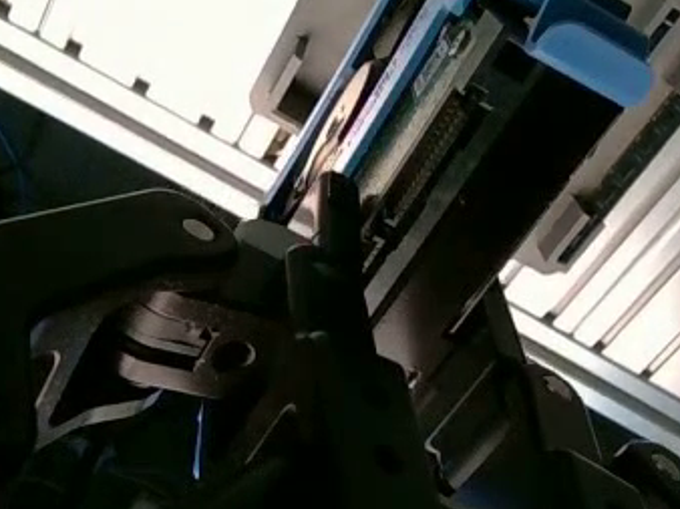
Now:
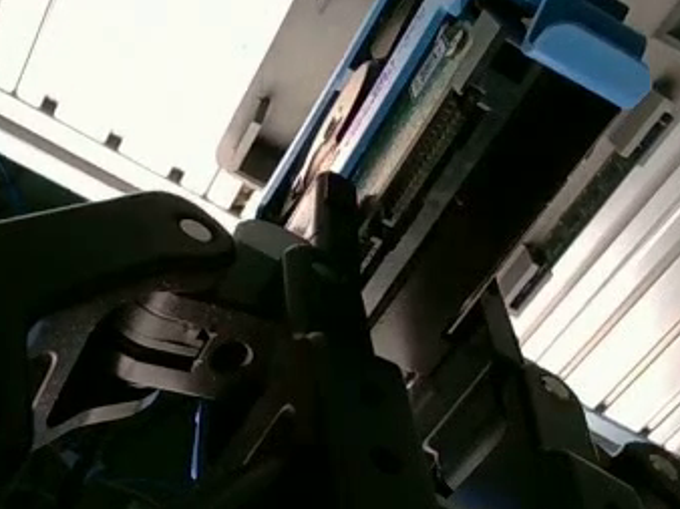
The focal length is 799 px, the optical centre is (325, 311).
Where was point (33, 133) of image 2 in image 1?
[56, 77]
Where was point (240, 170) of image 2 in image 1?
[277, 110]
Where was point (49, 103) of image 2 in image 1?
[73, 45]
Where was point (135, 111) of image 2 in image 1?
[166, 59]
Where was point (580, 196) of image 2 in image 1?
[633, 143]
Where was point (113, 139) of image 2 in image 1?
[141, 84]
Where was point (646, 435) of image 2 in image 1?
out of view
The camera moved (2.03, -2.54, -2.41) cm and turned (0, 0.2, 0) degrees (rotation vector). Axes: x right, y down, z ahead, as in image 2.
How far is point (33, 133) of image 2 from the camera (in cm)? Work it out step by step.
In image 1: (56, 77)
Lens distortion: small
With the camera's turn undone = (56, 77) rotated by (0, -0.2, 0) degrees = (53, 77)
Parallax in y = 77 − 133 = -56 px
Pixels from centre = 77 − 311 = -234 px
Depth = (focal length × move down − pixels from centre × move ahead) / parallax = (799 × (-2.54) − (-234) × (-2.41)) / (-56) = (-2029.46 − 563.94) / (-56) = -2593.4 / (-56) = 46.3 cm
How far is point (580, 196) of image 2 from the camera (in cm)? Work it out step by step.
In image 1: (633, 143)
Lens distortion: small
With the camera's turn undone = (633, 143) rotated by (0, -0.2, 0) degrees = (630, 143)
Parallax in y = 143 − 196 = -53 px
Pixels from centre = 143 − 311 = -168 px
Depth = (focal length × move down − pixels from centre × move ahead) / parallax = (799 × (-2.54) − (-168) × (-2.41)) / (-53) = (-2029.46 − 404.88) / (-53) = -2434.34 / (-53) = 45.9 cm
